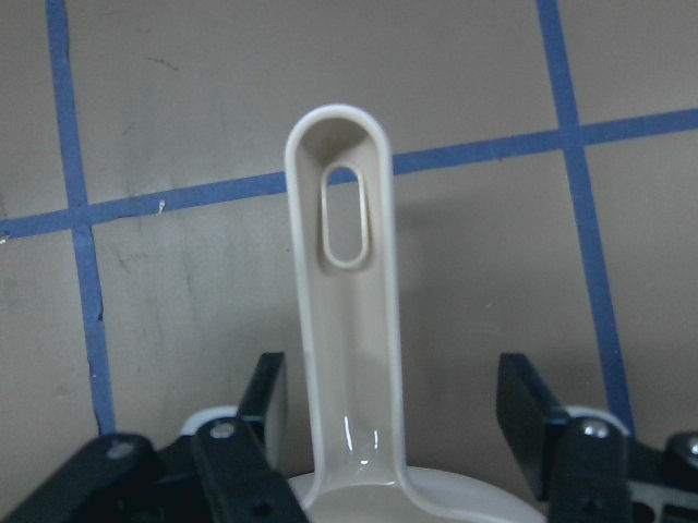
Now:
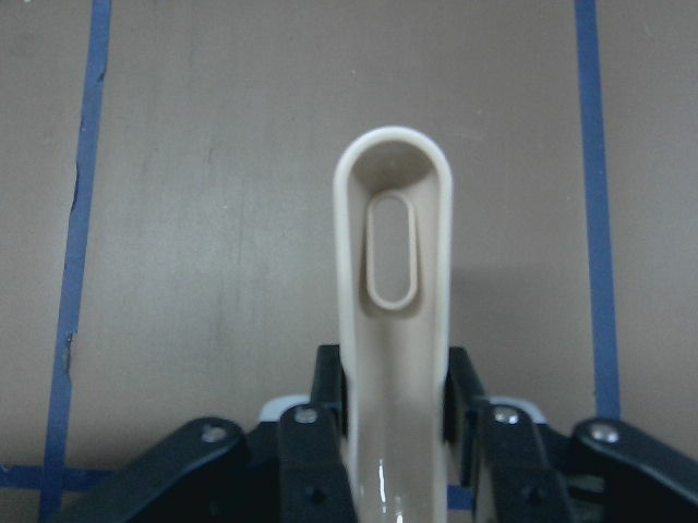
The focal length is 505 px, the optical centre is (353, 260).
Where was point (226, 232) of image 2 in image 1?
hidden
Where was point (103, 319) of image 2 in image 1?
out of view
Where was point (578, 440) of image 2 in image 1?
on the gripper
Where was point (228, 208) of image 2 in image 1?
hidden
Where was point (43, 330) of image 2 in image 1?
out of view
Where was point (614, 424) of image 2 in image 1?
on the gripper
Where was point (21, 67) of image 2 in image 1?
out of view
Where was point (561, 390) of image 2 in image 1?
out of view
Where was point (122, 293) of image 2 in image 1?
out of view
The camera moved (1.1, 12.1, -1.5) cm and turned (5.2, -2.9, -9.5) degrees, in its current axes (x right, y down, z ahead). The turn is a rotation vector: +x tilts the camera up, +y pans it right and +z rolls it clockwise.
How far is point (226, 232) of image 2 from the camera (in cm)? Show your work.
In image 1: hidden, so can't triangulate
Depth by eye ≈ 23.8 cm
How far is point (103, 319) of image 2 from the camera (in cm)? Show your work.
In image 1: out of view, so can't triangulate
Depth by eye ≈ 23.4 cm
